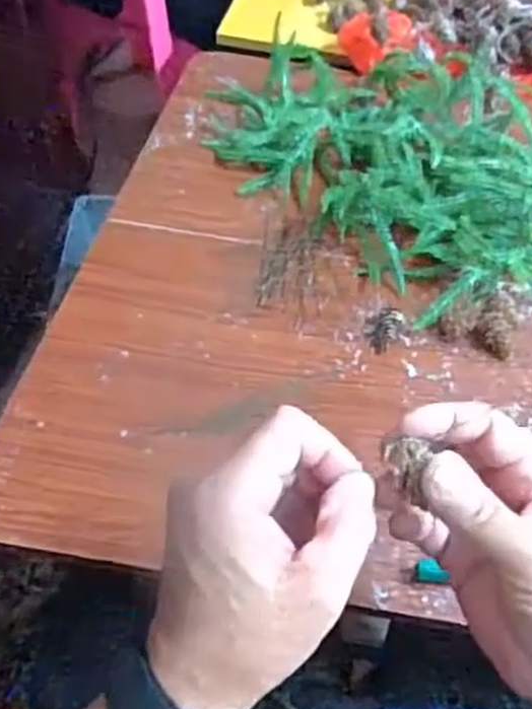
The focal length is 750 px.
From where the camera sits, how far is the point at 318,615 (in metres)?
0.298

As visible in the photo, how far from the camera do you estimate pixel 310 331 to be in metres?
0.582

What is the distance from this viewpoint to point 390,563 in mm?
471

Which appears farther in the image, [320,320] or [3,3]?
[3,3]

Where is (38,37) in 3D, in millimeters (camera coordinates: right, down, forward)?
(-303, -427, 1017)

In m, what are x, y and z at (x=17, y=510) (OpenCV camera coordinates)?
(-0.152, 0.096, 0.492)

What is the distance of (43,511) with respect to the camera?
1.612 feet

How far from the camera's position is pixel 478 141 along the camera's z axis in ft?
2.098

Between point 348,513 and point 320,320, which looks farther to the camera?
point 320,320

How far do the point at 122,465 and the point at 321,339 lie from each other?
0.173 meters

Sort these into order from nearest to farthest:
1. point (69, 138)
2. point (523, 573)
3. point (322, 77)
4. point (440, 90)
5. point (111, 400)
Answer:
point (523, 573) < point (111, 400) < point (440, 90) < point (322, 77) < point (69, 138)

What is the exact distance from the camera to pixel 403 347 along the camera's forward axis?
1.870 feet

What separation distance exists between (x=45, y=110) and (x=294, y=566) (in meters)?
0.940

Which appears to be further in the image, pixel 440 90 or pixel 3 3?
pixel 3 3

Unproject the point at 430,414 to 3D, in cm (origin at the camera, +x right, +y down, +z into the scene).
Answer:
(7.5, 2.7, 33.5)

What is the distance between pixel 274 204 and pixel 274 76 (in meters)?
0.142

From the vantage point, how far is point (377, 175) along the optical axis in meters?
0.618

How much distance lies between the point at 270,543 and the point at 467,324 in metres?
0.314

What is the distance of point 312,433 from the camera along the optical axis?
0.326m

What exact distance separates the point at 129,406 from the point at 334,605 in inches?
10.69

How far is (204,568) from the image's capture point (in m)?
0.300

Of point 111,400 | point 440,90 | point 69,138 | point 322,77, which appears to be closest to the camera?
point 111,400

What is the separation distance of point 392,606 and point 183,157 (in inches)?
17.52
